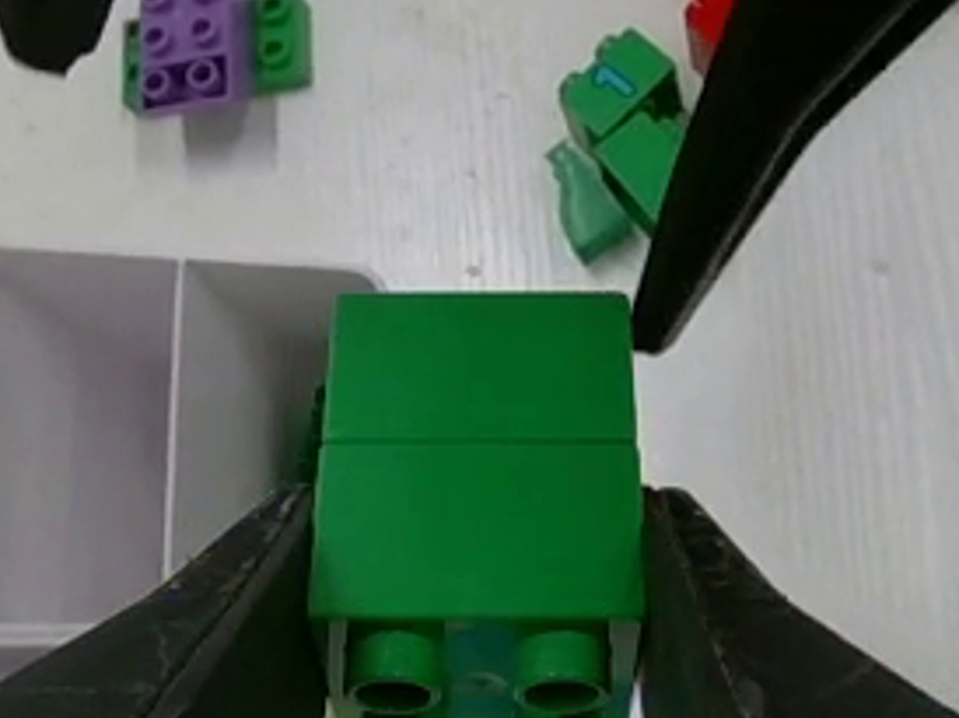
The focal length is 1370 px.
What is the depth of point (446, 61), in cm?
45.2
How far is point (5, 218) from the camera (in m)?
0.47
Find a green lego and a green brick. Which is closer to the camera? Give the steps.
Green lego: pixel (285, 15), depth ≈ 45.4 cm
Green brick: pixel (425, 366), depth ≈ 14.1 cm
Comparison: 14.1 < 45.4
Closer: green brick
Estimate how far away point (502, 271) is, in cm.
43.0
